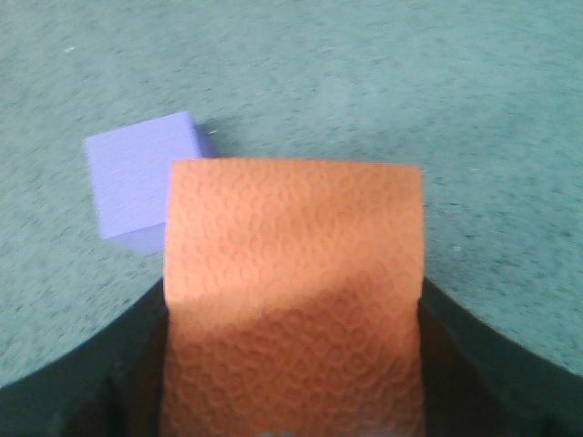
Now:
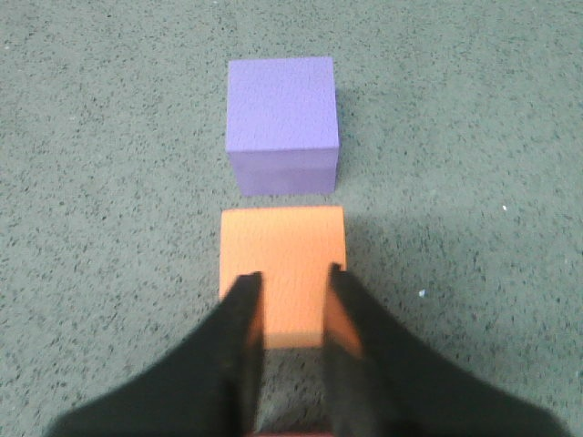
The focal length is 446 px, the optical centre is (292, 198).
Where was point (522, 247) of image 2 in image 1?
hidden
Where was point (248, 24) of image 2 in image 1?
[113, 63]
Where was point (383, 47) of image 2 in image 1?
[255, 61]
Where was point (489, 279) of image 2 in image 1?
hidden
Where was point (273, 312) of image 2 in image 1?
hidden
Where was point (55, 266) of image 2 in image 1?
out of view
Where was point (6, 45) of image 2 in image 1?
out of view
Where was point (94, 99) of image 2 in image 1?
out of view
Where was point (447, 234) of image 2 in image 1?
hidden
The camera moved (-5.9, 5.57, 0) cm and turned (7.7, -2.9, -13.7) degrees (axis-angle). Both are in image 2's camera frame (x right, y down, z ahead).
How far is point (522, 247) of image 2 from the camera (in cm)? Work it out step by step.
Match in image 1: hidden, so can't triangulate
Estimated depth ~ 27.0 cm
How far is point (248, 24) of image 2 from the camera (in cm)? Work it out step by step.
Match in image 1: (113, 63)
Lens distortion: small
Corrected for the turn = (113, 63) rotated by (-7.7, 2.9, 13.7) degrees = (172, 94)
Parallax in x = 172 - 248 = -76 px
Pixels from centre = 172 - 292 = -120 px
Depth = (focal length * move right - pixels from centre * move ahead) / parallax = (446 * (-5.9) - (-120) * 0) / (-76) = (-2631.4 - 0) / (-76) = -2631.4 / (-76) = 34.6 cm
